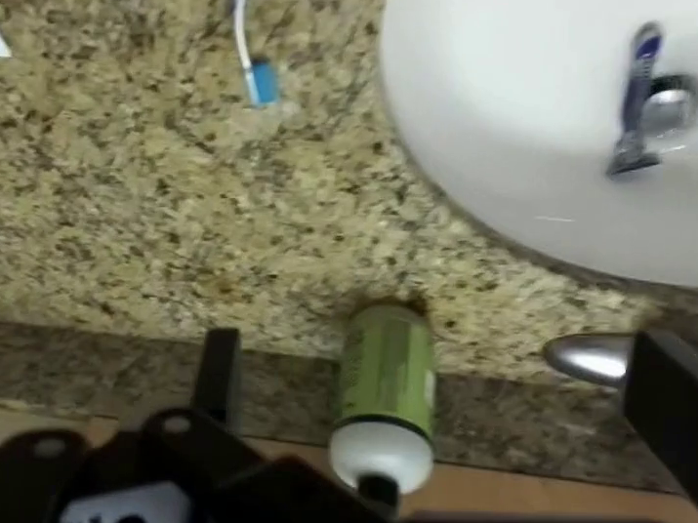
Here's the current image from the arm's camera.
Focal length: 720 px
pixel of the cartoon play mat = no cartoon play mat in view
range the surface at <153, 230> to the surface at <255, 415> = 17 centimetres
razor pixel = <636, 97>
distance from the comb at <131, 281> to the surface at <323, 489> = no comb in view
